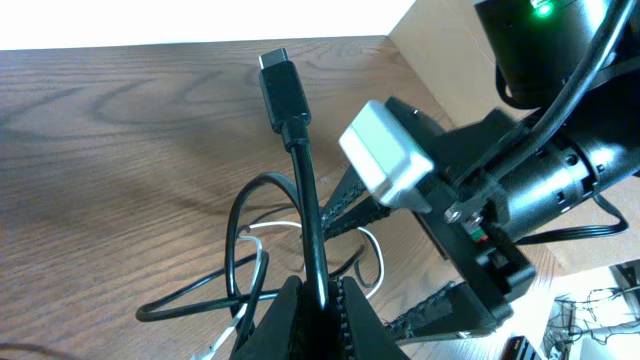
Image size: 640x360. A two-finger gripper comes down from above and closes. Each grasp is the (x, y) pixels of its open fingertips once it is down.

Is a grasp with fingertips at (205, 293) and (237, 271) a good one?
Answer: No

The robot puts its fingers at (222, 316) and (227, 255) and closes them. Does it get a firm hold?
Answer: Yes

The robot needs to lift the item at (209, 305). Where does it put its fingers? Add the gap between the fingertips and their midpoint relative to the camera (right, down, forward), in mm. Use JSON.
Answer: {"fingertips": [[221, 253], [221, 317]], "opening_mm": 57, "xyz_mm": [-92, 94, 295]}

